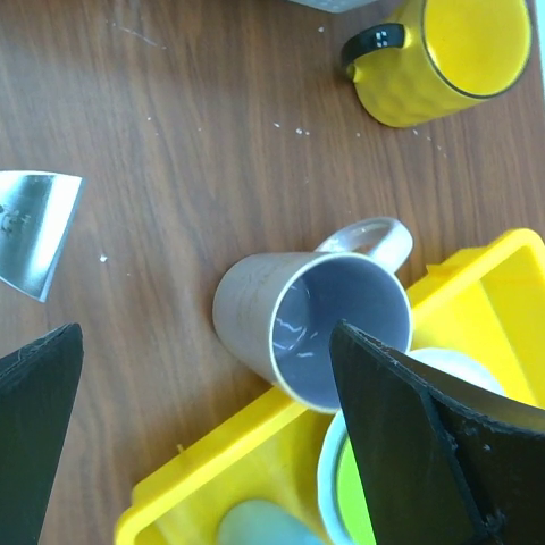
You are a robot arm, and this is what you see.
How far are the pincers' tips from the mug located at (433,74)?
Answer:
24.6 cm
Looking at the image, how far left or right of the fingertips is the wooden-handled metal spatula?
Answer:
left: 13.2 cm
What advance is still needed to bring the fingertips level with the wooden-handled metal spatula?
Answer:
14.0 cm
